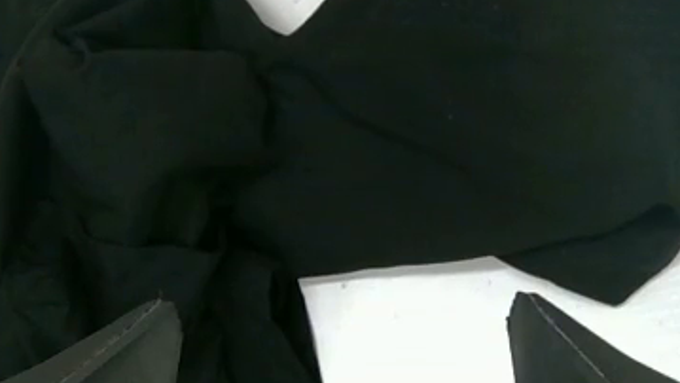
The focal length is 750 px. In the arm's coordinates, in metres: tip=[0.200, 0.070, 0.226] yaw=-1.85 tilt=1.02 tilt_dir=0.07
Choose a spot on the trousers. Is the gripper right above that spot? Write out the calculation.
Trousers: at (328, 116)
Where the gripper would land: (586, 278)
Gap right in the picture: about -0.108 m
Gap up in the picture: about 0.076 m
Picture right, in the arm's axes = (cos(yaw), sin(yaw)) = (cos(-1.85), sin(-1.85)) = (-0.276, -0.961)
Picture up, in the arm's axes = (-sin(yaw), cos(yaw)) = (0.961, -0.276)
Move = gap right * picture right + gap up * picture up = -0.108 * (-0.276, -0.961) + 0.076 * (0.961, -0.276) = (0.103, 0.083) m
Target = tip + move = (0.200, 0.070) + (0.103, 0.083) = (0.303, 0.153) m
Distance to move = sqrt(0.103^2 + 0.083^2) = 0.132 m
Lined up (within 0.02 m)? 0.132 >= 0.02, so no
